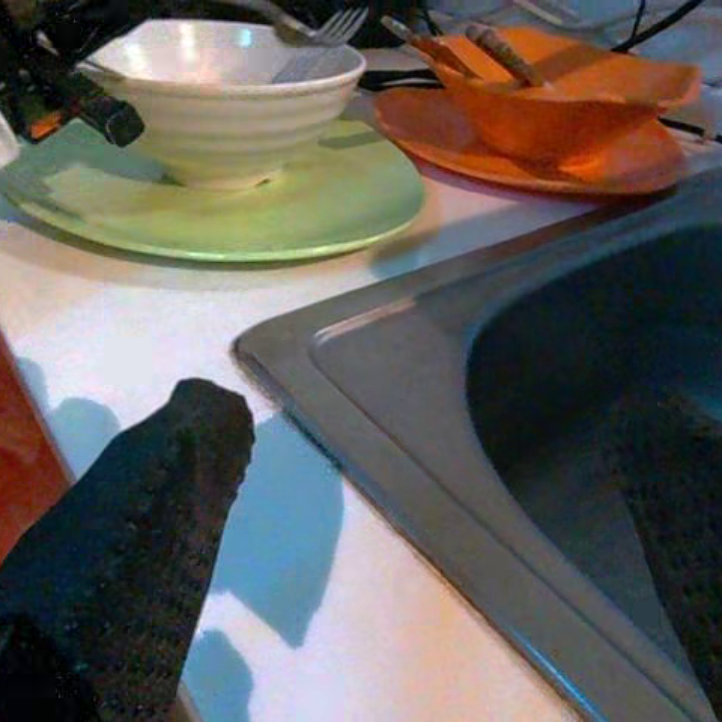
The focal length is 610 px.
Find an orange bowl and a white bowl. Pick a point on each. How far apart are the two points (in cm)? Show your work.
Orange bowl: at (611, 112), depth ≈ 34.5 cm
White bowl: at (223, 128), depth ≈ 27.0 cm
Offset across the image ≈ 20.5 cm
Depth offset = 34.5 − 27.0 = 7.5 cm
Distance = √(offset across the image² + depth offset²) = √(20.5² + 7.5²) = 21.8 cm
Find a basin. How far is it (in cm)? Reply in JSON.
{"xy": [468, 384], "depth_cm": 23.8}
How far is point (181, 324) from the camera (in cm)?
23.7
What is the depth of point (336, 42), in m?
0.353
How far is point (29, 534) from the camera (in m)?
0.064
